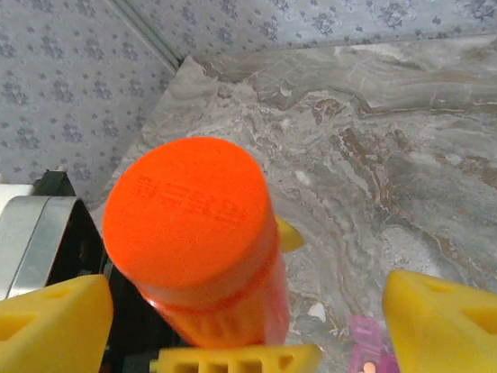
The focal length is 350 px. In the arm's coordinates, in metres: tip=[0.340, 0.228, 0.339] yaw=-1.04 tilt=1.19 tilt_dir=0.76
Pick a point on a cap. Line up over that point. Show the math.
Cap: pixel (186, 211)
Where the gripper would land: (247, 290)
Gap right in the image ≈ -0.010 m
Gap up in the image ≈ 0.020 m
Image right, in the arm's axes = (cos(yaw), sin(yaw)) = (cos(-1.04), sin(-1.04)) = (0.506, -0.862)
Image up, in the arm's axes = (-sin(yaw), cos(yaw)) = (0.862, 0.506)
Move = gap right × image right + gap up × image up = -0.010 × (0.506, -0.862) + 0.020 × (0.862, 0.506) = (0.012, 0.019) m
Goal = tip + move = (0.340, 0.228) + (0.012, 0.019) = (0.352, 0.247) m
Length of the move = √(0.012² + 0.019²) = 0.022 m
Lined up before the move (within 0.02 m)? 0.022 ≥ 0.02, so no
